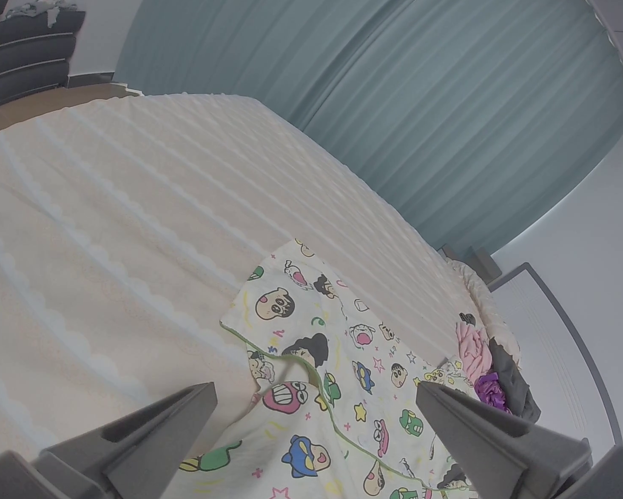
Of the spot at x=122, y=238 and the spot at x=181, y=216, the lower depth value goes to the spot at x=122, y=238.
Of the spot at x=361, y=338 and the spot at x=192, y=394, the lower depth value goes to the spot at x=192, y=394.
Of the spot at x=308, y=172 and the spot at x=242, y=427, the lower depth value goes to the spot at x=242, y=427.
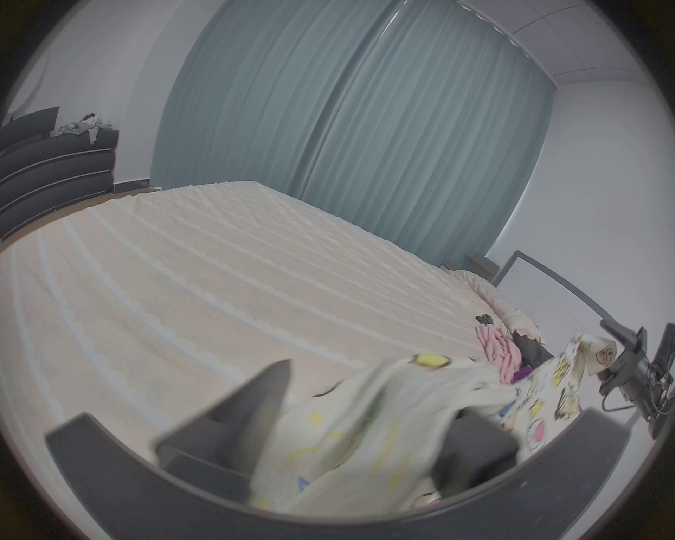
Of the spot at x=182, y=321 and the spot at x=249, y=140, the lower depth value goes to the spot at x=182, y=321.
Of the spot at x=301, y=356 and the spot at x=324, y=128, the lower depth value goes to the spot at x=301, y=356.
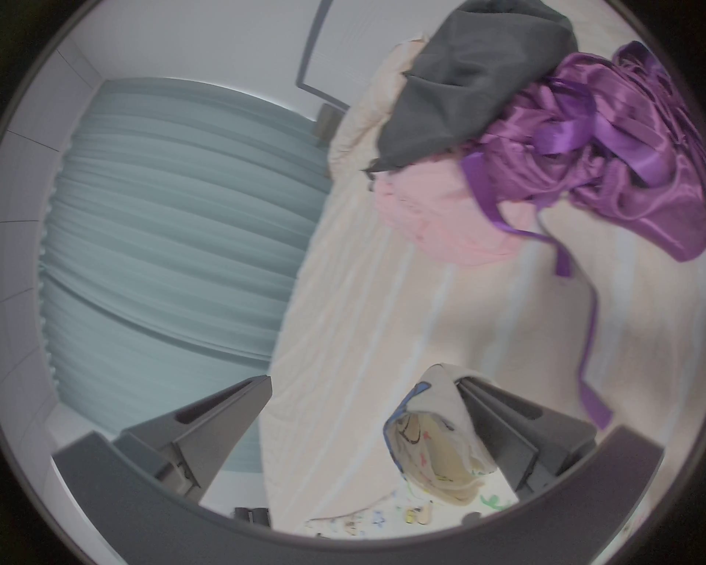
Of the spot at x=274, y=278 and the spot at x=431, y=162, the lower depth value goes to the spot at x=431, y=162.
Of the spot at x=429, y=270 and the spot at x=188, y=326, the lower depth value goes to the spot at x=429, y=270.
